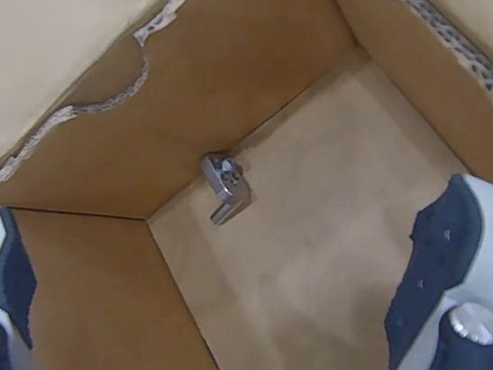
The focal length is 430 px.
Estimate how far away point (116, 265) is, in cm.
27.2
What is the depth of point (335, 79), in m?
0.27
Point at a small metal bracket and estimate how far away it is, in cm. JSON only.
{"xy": [219, 169], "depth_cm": 28.6}
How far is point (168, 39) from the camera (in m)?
0.19
